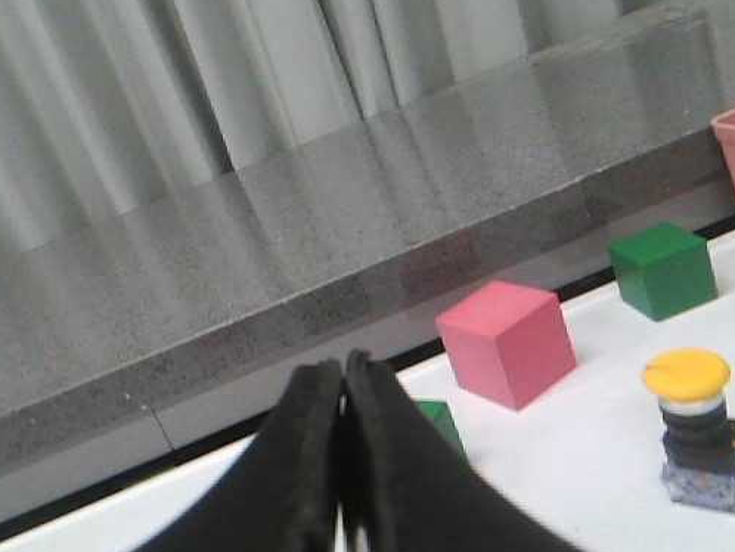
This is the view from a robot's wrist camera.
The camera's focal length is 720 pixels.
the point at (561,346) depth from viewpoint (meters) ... 0.503
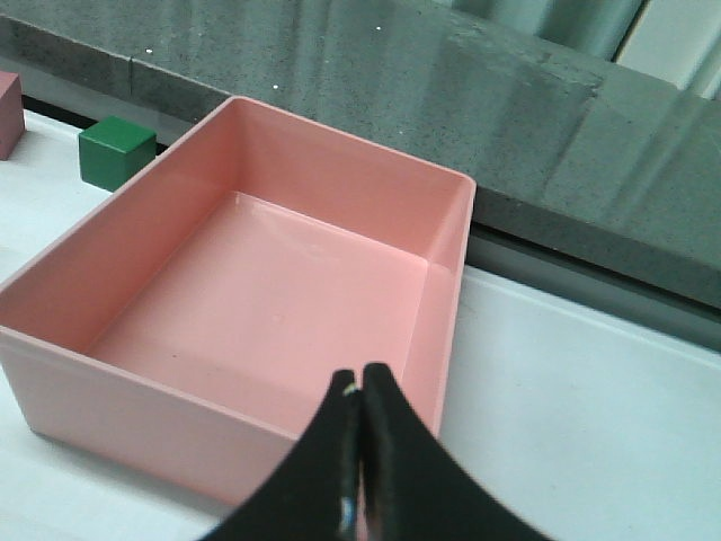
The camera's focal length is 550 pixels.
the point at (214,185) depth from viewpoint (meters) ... 0.516
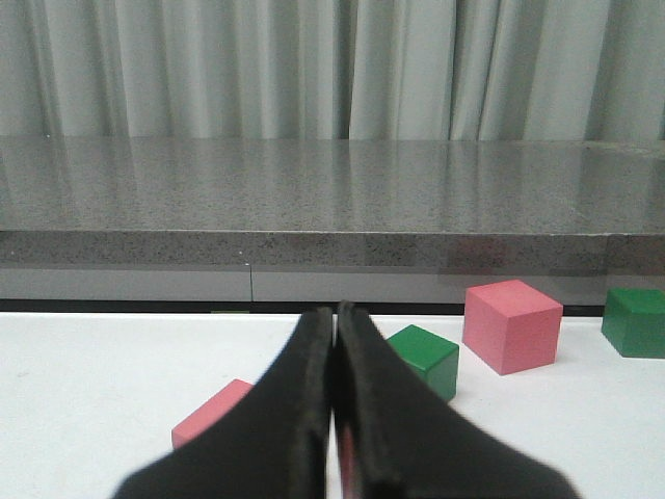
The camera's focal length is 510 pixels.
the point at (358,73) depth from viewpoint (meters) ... 1.103
